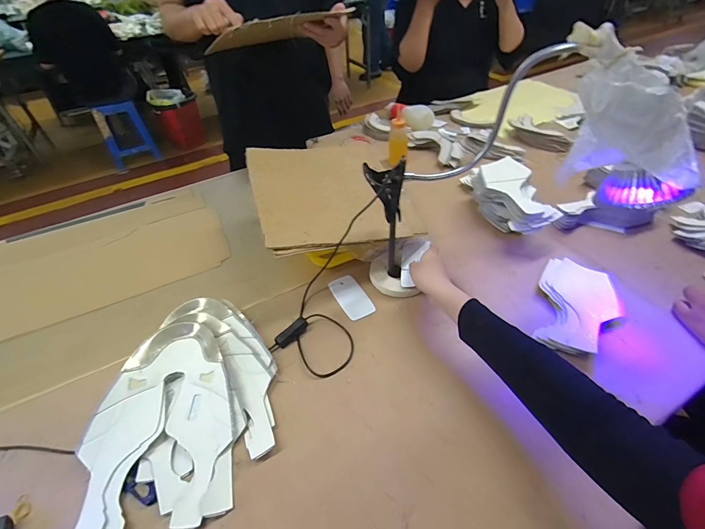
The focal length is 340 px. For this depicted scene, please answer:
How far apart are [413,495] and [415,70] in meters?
1.225

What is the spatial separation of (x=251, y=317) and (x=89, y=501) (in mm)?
300

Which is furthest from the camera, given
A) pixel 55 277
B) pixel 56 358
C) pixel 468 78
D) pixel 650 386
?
pixel 468 78

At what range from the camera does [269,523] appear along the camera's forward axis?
1.305ft

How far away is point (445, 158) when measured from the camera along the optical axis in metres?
0.848

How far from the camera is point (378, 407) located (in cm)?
49.0

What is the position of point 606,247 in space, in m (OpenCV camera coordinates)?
(0.468, -0.032, 0.632)

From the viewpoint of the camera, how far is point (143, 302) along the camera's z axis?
26.29 inches

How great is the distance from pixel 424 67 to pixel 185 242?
965 mm

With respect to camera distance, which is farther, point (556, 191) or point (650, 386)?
point (556, 191)

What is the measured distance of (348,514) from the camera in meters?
0.399

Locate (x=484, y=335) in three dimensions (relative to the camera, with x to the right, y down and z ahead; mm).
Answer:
(172, 92, 447)

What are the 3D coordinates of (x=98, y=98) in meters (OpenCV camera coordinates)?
(-1.548, -1.010, 2.087)

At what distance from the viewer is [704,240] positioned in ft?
2.026

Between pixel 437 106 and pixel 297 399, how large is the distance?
983 mm

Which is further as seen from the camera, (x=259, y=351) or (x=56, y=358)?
(x=56, y=358)

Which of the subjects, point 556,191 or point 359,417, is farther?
point 556,191

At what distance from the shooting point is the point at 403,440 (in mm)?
458

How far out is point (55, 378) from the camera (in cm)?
57.4

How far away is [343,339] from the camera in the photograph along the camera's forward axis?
22.18 inches

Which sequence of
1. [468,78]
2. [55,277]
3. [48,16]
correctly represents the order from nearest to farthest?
[55,277] → [468,78] → [48,16]

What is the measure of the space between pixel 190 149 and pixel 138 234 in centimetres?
174.0

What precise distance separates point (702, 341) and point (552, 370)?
0.915ft
